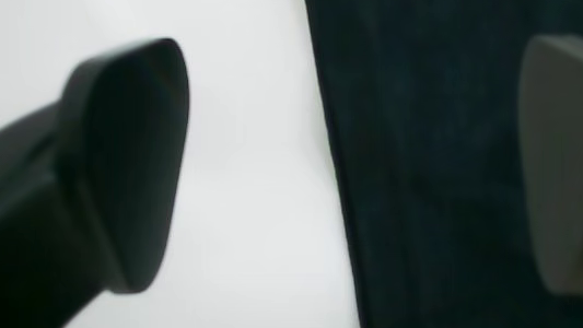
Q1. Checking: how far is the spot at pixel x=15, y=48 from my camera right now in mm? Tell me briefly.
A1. 212 millimetres, roughly.

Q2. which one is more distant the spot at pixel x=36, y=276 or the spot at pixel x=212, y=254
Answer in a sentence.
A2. The spot at pixel x=212, y=254, it's more distant.

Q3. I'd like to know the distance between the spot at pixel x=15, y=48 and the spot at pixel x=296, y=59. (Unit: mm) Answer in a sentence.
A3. I'd say 96 millimetres.

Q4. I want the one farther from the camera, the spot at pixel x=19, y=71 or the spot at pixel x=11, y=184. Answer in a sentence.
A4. My answer is the spot at pixel x=19, y=71.

